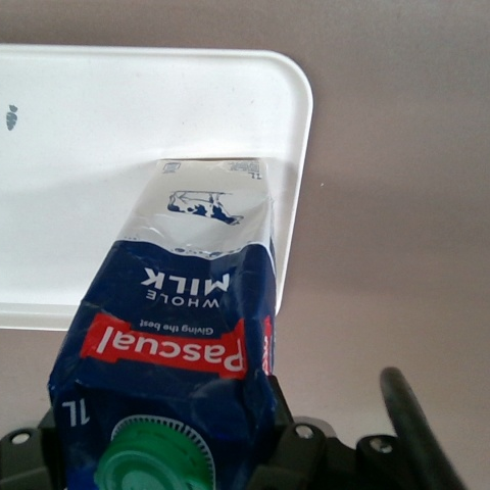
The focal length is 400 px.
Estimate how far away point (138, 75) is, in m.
0.24
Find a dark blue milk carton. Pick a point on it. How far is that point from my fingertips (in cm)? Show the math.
Where the fingertips would meet: at (173, 390), depth: about 16.4 cm
Dark blue milk carton: at (163, 402), depth: about 10.7 cm
Forward = object depth - fingertip depth = 10.7 - 16.4 = -5.7 cm
Right of the fingertips: about 0.1 cm
Down from the fingertips: about -1.7 cm
Straight-line distance = sqrt(forward^2 + right^2 + down^2) = sqrt((-5.7)^2 + 0.1^2 + (-1.7)^2) = 5.9 cm
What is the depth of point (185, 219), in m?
0.20
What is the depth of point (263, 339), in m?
0.13
